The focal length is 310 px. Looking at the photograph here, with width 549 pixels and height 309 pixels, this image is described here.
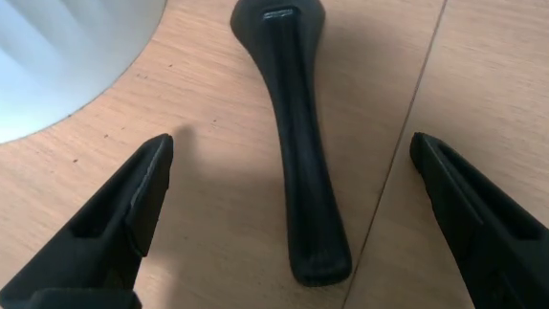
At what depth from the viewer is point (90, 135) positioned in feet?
0.474

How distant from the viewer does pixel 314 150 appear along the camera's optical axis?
0.433 feet

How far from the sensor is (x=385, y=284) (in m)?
0.116

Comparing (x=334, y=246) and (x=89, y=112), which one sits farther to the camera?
(x=89, y=112)

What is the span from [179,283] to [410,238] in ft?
0.295

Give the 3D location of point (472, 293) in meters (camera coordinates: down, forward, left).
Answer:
(0.038, 0.087, -0.054)

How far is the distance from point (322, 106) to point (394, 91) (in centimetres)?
3.6

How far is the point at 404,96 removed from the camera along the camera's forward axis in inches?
5.85

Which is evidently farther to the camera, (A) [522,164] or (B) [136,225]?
(A) [522,164]

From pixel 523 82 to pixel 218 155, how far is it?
0.147 m

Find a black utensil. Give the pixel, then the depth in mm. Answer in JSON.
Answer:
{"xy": [302, 206], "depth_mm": 123}

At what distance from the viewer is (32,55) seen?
0.432 feet

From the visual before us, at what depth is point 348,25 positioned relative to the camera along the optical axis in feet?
0.555

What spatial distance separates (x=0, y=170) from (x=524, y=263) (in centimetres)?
19.3

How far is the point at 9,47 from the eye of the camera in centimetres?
12.4

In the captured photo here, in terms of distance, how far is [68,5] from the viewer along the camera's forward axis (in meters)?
0.131

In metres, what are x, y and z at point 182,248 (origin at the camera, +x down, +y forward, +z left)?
(0.037, 0.123, 0.036)

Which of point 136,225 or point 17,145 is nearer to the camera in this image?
point 136,225
